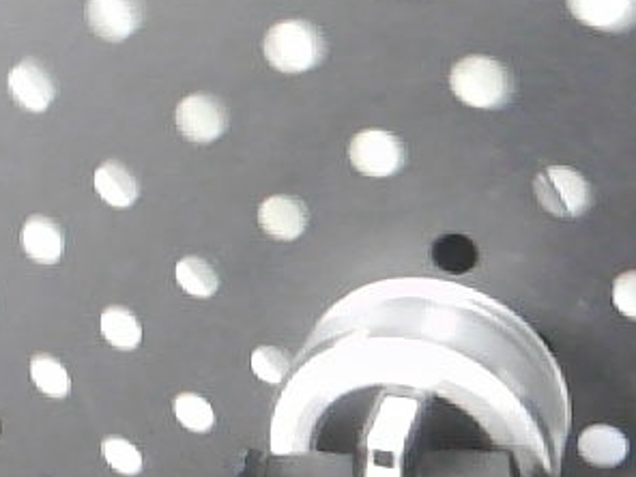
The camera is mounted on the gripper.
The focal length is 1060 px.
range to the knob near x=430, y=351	11.7cm.
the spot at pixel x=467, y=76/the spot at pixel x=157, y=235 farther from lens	The spot at pixel x=157, y=235.
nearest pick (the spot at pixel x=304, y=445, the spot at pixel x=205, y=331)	The spot at pixel x=304, y=445.
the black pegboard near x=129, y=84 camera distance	13.5cm.
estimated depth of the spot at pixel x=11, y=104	14.1cm.
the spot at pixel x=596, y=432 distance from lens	13.4cm.
